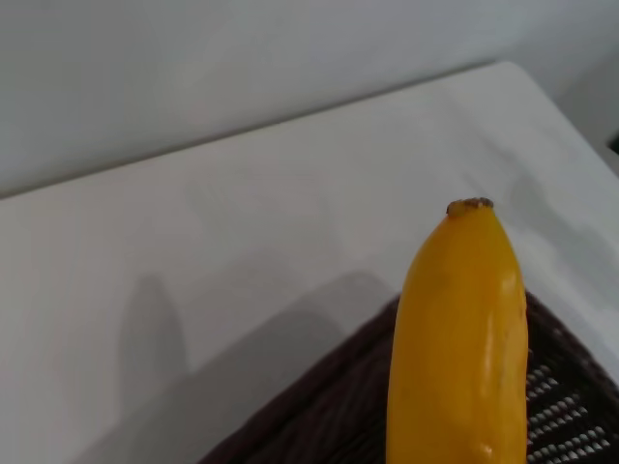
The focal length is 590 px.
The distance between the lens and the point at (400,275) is fifty-one centimetres.
